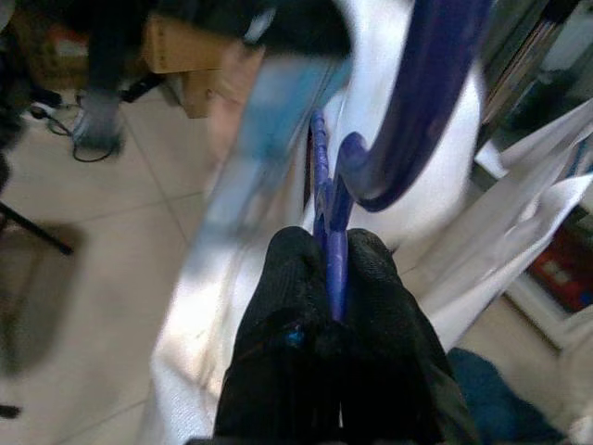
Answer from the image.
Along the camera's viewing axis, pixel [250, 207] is 0.149 m out.
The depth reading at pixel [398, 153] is 0.066 m.
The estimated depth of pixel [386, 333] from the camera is 0.061 m.
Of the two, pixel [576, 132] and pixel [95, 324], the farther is pixel [95, 324].
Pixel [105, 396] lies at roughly 0.819 m from the camera.
